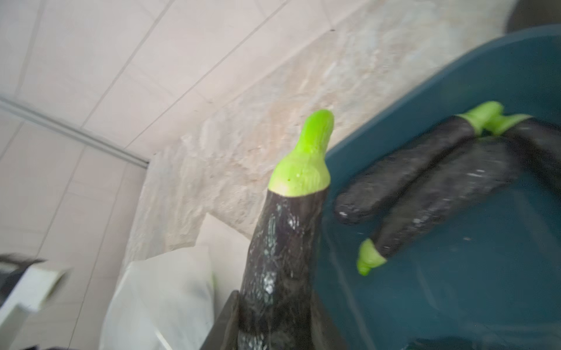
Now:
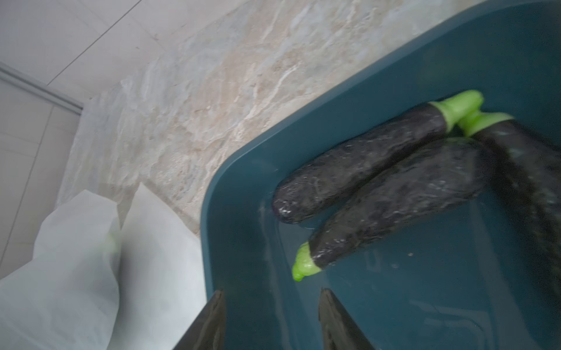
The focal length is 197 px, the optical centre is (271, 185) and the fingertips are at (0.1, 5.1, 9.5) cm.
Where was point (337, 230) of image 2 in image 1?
[396, 222]
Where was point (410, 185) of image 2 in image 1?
[454, 177]
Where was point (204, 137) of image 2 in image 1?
[258, 170]
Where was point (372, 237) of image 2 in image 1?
[428, 224]
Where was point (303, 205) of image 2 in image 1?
[361, 207]
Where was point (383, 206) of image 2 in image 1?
[433, 196]
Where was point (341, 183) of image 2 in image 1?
[392, 185]
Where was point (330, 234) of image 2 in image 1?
[390, 226]
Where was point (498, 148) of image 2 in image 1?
[524, 140]
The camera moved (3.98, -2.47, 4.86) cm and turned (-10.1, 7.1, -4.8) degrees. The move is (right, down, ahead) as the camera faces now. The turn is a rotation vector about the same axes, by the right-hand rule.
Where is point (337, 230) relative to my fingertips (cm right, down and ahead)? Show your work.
In image 1: (396, 222)
Lens distortion: small
Without the rotation = (396, 222) rotated by (10.1, -7.1, 4.8) degrees = (360, 194)
Shift in y = 194 - 230 = -36 px
Pixels from centre = 194 - 185 = 9 px
Depth = (focal length * move down - pixels from centre * move ahead) / shift = (197 * (-2.47) - 9 * 4.86) / (-36) = (-486.59 - 43.74) / (-36) = -530.33 / (-36) = 14.7 cm
Right of the camera ≈ 5.0 cm
Down from the camera ≈ 3.2 cm
Offset = (right, down, depth) - fingertips = (5.0, 3.2, 14.7) - (0.1, 5.1, 9.5) = (4.9, -1.9, 5.2) cm
Between the fingers? no
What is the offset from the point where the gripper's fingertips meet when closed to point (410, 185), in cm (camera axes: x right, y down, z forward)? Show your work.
In image 1: (454, 177)
Lens distortion: small
Without the rotation = (454, 177) rotated by (10.1, -7.1, 4.8) degrees = (417, 157)
Shift in y = 157 - 185 = -28 px
Pixels from centre = 157 - 185 = -28 px
Depth = (focal length * move down - pixels from centre * move ahead) / shift = (197 * (-2.47) - (-28) * 4.86) / (-28) = (-486.59 - (-136.08)) / (-28) = -350.51 / (-28) = 12.5 cm
Right of the camera = (x - centre x) * depth / focal length = (410 - 271) * 12.5 / 197 = 8.8 cm
Down from the camera = (y - centre y) * depth / focal length = (185 - 185) * 12.5 / 197 = 0.0 cm
Offset = (right, down, depth) - fingertips = (8.8, 0.0, 12.5) - (0.1, 5.1, 9.5) = (8.7, -5.1, 3.0) cm
Between the fingers? no
